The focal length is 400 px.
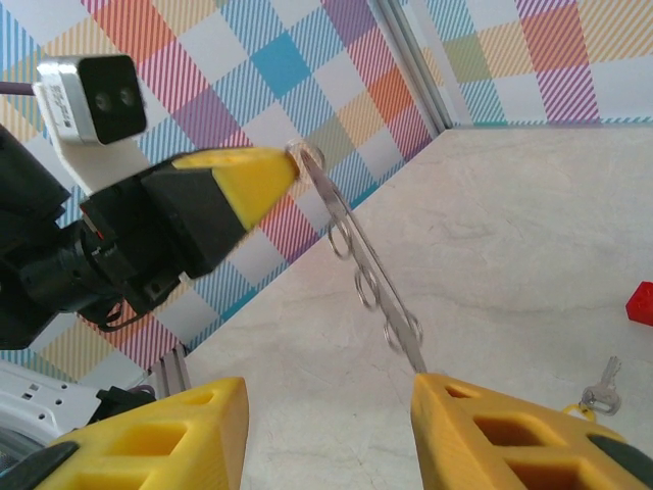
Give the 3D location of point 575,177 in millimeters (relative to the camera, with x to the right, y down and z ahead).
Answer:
(336, -92, 525)

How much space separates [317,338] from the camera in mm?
568

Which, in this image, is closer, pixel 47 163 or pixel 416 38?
pixel 47 163

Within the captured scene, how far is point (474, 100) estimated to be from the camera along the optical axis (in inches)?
31.09

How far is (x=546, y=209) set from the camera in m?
0.509

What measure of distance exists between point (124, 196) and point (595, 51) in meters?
0.641

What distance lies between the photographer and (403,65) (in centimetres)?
83.7

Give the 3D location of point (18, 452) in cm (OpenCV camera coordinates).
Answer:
(-44.0, 30.0, 57.8)

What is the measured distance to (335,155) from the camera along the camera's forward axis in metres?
0.827

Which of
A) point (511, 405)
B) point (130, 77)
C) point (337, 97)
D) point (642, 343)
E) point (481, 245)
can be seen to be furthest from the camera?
point (337, 97)

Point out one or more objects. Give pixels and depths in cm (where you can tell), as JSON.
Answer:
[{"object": "keyring", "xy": [357, 260]}, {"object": "tiny key", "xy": [601, 392], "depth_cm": 32.0}]

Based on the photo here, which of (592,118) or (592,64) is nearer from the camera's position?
(592,64)

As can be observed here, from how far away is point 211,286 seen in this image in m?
0.780

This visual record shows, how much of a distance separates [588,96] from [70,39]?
782 mm

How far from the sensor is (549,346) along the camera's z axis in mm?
373

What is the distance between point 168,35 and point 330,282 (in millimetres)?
479

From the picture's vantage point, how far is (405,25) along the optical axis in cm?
79.1

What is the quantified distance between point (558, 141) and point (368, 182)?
0.375m
